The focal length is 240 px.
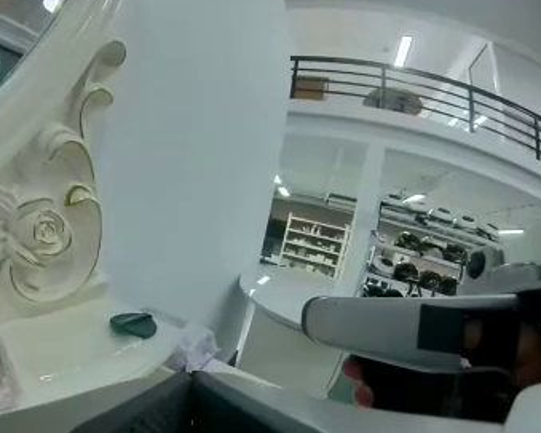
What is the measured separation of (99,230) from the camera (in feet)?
0.790

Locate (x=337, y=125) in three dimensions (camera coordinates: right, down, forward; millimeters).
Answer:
(930, -1221, 3380)

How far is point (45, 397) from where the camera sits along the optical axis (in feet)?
0.280

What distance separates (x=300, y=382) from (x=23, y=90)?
110.0cm

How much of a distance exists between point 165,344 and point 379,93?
4.257 m

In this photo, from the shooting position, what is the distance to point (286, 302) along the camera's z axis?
0.934 metres

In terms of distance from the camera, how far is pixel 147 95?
0.318m

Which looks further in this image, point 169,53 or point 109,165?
point 169,53

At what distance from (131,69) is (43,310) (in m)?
0.328

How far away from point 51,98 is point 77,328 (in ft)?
0.778

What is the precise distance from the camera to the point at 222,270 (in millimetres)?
867

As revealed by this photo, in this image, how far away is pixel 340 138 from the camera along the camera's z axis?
11.100ft

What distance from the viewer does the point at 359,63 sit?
11.690 feet

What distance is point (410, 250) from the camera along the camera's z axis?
3.365 meters

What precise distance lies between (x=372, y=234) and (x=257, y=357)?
2784 mm

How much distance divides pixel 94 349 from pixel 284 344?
0.787 metres

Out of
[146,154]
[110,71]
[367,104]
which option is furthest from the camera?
[367,104]

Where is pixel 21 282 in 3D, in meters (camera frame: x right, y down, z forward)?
(-0.234, 0.056, 0.145)

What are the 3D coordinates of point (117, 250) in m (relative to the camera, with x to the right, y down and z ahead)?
(-0.219, 0.044, 0.300)

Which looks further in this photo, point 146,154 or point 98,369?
point 146,154

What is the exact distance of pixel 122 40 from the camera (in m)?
0.219

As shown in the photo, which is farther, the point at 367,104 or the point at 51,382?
the point at 367,104

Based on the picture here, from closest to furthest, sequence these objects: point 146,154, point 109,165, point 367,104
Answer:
point 109,165, point 146,154, point 367,104
